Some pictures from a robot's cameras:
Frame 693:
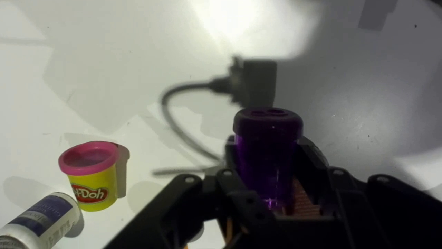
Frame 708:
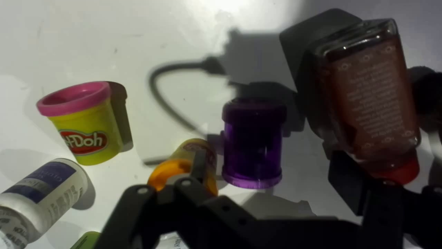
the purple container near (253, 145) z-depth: 0.171 m
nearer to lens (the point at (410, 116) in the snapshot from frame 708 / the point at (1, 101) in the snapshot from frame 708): The point at (410, 116) in the snapshot from frame 708
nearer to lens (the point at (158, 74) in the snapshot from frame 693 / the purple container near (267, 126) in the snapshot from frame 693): The purple container near (267, 126) in the snapshot from frame 693
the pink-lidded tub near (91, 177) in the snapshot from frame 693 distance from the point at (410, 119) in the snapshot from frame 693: 0.286 m
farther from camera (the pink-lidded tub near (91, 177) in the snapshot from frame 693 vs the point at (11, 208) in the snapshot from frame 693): The point at (11, 208) in the snapshot from frame 693
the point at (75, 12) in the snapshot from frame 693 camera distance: 0.229 m
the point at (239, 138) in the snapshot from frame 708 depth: 0.172 m
